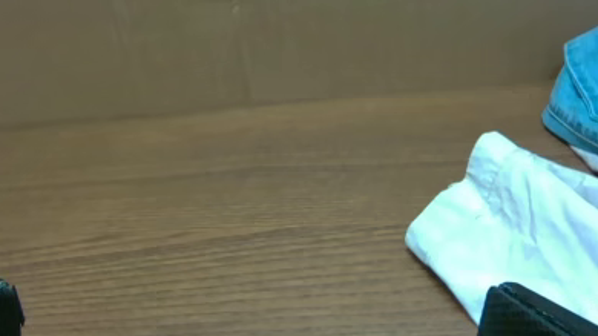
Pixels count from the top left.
depth from camera for the cream garment at (561, 253)
12.7 inches
Identify the one closer to the camera: pixel (75, 229) or pixel (66, 16).
Pixel (75, 229)
What's the depth to pixel (32, 103)?
25.5 inches
What depth does the camera see pixel (195, 250) at?
15.8 inches
